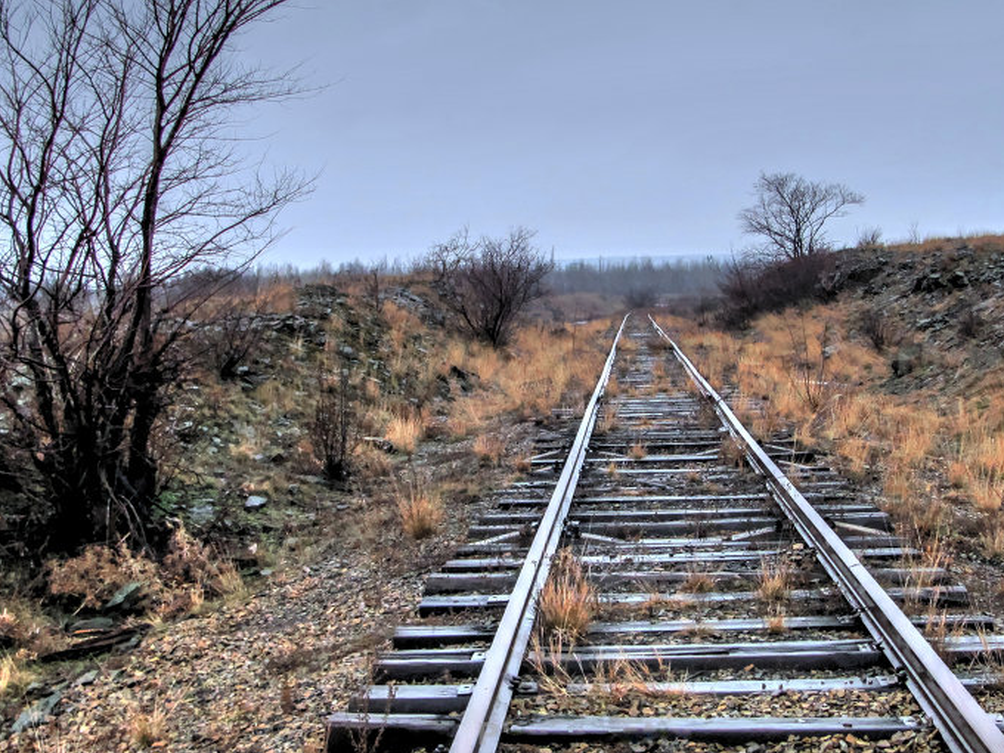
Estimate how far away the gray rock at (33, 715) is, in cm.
377.1
